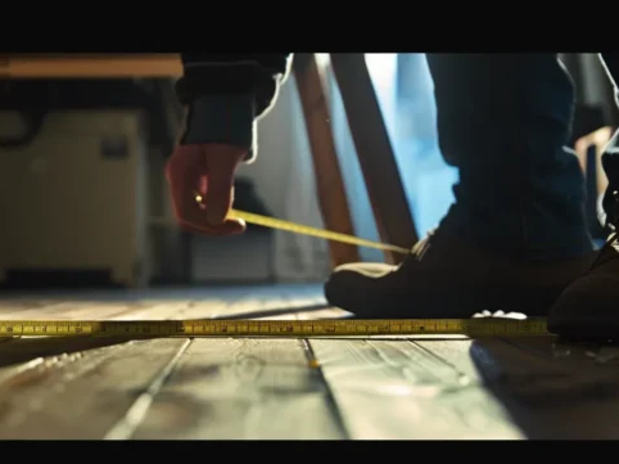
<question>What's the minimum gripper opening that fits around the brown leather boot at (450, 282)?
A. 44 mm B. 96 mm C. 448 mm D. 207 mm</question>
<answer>B</answer>
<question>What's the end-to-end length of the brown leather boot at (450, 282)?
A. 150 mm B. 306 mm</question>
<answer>B</answer>
